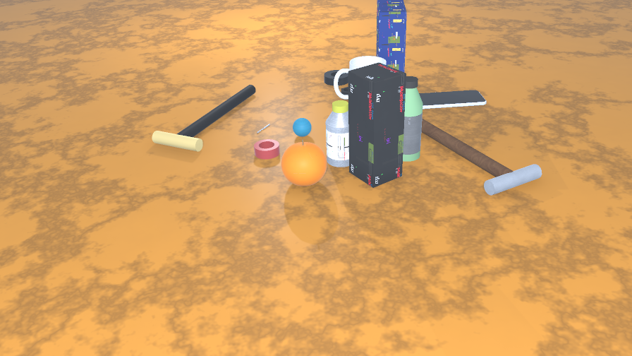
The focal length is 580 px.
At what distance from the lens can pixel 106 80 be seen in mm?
1580

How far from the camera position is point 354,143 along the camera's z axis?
104.9cm

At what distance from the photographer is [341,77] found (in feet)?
4.851

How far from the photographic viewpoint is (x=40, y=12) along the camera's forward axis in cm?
228.0

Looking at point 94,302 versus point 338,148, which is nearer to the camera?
point 94,302

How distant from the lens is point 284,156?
1.033 metres

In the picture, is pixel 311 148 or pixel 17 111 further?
pixel 17 111

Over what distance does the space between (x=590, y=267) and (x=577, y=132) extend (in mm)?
455

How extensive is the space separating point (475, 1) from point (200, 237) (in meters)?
1.639

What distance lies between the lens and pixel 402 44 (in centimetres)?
132.4

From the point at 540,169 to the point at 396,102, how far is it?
0.951 ft

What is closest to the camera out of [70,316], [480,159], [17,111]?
[70,316]

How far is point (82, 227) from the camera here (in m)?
0.974

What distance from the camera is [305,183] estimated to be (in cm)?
103.0

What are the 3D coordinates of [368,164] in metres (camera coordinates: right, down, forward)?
(0.093, -0.024, 1.032)

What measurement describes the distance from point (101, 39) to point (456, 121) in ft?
4.105

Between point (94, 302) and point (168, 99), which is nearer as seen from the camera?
point (94, 302)

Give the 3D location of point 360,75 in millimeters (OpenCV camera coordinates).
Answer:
(74, -170, 971)

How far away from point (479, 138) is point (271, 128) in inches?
17.43

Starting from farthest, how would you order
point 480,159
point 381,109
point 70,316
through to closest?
point 480,159, point 381,109, point 70,316

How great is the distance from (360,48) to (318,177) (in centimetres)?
81.2

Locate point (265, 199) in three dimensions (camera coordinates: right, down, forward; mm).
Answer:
(-89, 38, 1026)

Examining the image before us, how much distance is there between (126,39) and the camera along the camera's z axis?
190.8 centimetres
